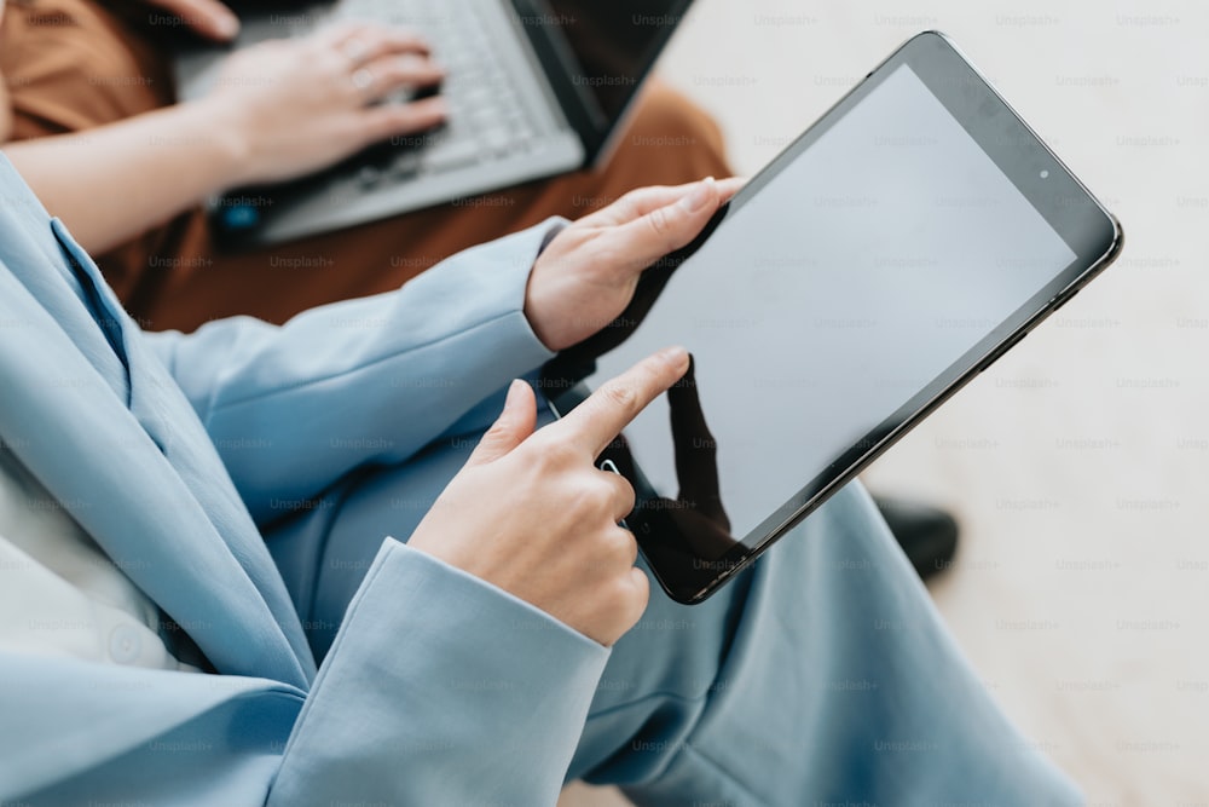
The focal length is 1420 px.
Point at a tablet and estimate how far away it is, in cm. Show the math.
Position in the image: (836, 307)
Opposite edges: (628, 520), (1024, 124)
Apparent size = sqrt((1024 - 628)**2 + (520 - 124)**2) = 560 px
Physical size ~ 18.5 cm
Depth = focal length * physical size / apparent size = 1420 * 18.5 / 560 = 46.9 cm
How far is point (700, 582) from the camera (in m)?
0.46
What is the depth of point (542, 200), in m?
0.62
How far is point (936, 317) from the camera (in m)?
0.45
